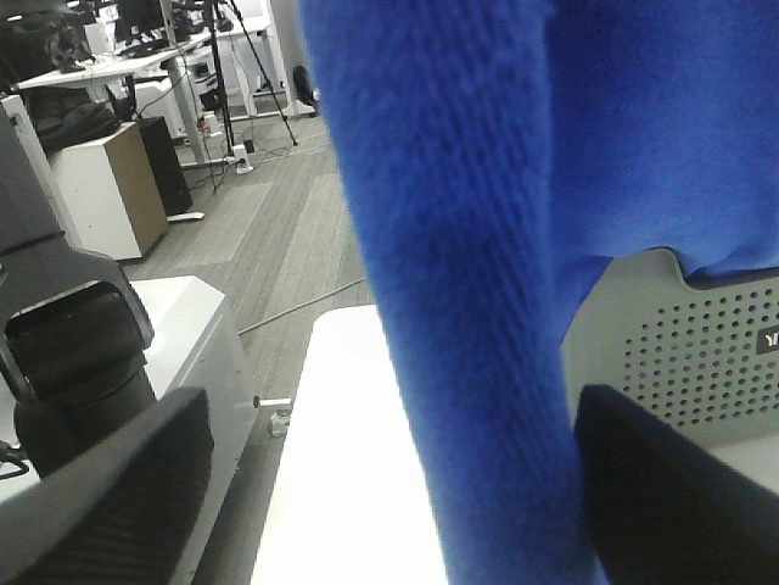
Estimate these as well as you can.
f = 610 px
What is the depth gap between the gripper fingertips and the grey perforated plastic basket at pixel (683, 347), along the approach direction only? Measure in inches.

Around 10.0 inches to go.

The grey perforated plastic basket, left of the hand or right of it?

It's right for the grey perforated plastic basket.

